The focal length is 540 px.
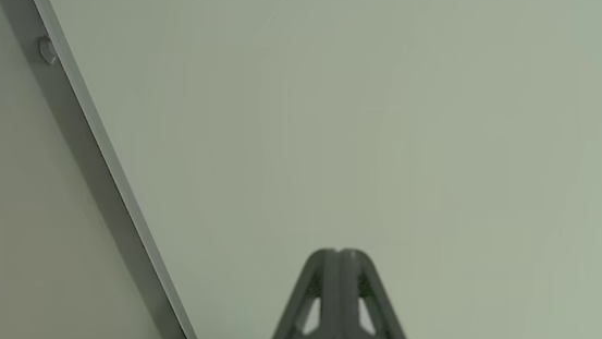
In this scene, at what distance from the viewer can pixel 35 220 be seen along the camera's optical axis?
694 mm

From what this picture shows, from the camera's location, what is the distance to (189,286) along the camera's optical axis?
85.2 centimetres

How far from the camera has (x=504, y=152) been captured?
0.658 meters

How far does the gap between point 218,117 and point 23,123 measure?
250 mm

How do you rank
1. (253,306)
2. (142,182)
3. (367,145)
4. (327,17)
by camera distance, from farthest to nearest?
(253,306) → (142,182) → (367,145) → (327,17)

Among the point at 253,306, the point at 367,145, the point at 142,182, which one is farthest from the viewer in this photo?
the point at 253,306

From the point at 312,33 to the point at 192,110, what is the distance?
0.186m

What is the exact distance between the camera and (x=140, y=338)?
88.4 cm

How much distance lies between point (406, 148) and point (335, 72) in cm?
13.1

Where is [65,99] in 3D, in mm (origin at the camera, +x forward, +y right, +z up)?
(792, -335, 98)

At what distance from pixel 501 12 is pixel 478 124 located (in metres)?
0.130

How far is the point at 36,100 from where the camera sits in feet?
2.396

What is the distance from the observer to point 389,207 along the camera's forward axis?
0.725 m

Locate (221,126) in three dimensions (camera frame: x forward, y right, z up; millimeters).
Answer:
(705, -101, 54)

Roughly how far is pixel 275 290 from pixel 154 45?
1.300 ft

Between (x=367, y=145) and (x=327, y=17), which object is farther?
(x=367, y=145)

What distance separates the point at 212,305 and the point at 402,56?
0.501 m

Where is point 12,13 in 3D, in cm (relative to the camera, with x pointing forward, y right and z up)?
(71.4, -36.6, 19.7)

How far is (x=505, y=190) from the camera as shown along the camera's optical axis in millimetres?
683

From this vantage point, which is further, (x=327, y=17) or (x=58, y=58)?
(x=58, y=58)

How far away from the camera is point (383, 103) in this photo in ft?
2.153

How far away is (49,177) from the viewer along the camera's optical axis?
2.413 ft
